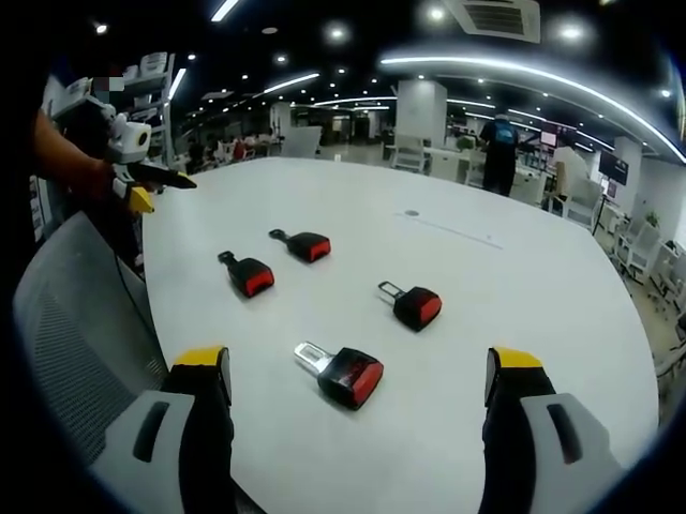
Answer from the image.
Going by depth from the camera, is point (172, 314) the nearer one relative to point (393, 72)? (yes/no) yes
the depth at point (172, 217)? It's 24.4 inches away.
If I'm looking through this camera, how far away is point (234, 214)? That's 24.4 inches.
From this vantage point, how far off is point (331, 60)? I'd say 145.7 inches.
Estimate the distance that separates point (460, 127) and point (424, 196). Just about 220.1 inches.
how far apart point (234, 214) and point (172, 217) Approximately 11.3 inches.
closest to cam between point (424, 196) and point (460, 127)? Closer: point (424, 196)
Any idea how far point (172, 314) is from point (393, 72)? That's roughly 229.4 inches.
